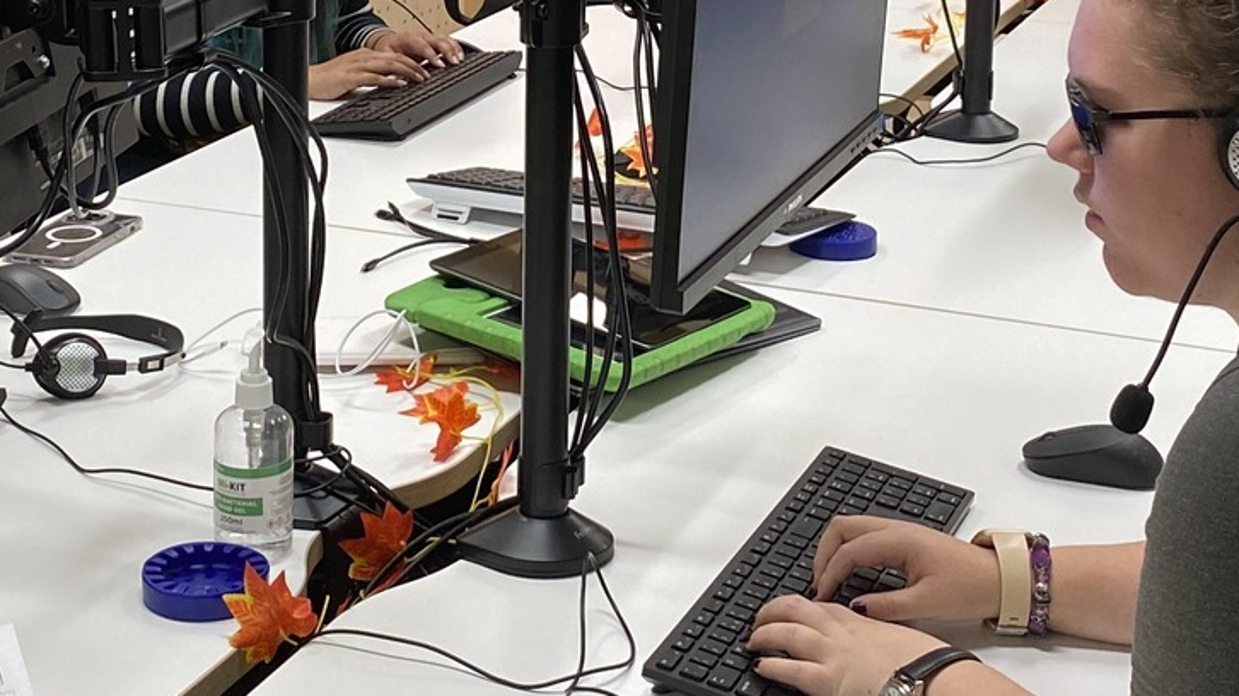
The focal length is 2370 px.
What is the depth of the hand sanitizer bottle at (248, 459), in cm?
181.6
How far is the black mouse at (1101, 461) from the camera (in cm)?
198.5
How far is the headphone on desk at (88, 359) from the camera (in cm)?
222.1
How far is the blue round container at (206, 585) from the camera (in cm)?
173.5
